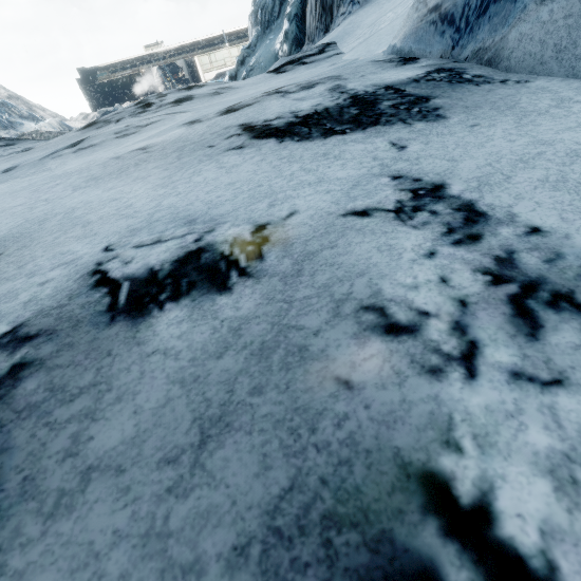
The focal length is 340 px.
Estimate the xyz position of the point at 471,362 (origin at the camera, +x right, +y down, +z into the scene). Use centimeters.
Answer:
(33, 13, 60)

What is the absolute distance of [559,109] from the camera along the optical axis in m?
1.76

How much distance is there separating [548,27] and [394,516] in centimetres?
345

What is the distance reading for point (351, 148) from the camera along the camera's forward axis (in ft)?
5.41

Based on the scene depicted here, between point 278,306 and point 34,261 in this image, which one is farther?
point 34,261

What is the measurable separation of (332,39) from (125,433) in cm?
985

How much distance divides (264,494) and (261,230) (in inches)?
29.8

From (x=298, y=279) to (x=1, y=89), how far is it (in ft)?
163

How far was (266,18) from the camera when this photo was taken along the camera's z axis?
1386cm

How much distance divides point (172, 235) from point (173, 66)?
57.1 m

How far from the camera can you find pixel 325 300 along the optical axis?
805 millimetres

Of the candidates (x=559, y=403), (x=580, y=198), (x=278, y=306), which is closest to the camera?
(x=559, y=403)

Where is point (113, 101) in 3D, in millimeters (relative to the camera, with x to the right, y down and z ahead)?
(-21413, -22874, 41952)

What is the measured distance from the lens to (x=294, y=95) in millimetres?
2716

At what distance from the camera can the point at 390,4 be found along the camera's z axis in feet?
24.7

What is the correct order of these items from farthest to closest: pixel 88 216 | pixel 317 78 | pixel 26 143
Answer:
pixel 26 143
pixel 317 78
pixel 88 216

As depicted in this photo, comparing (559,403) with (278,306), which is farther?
(278,306)

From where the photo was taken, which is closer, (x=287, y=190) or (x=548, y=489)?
(x=548, y=489)

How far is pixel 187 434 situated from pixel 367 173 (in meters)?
1.15

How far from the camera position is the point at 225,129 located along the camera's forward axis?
2.39m

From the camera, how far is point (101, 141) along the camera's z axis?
156 inches

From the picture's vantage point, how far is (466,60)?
3.03 metres

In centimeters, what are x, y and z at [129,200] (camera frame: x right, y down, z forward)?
(-76, -43, 164)
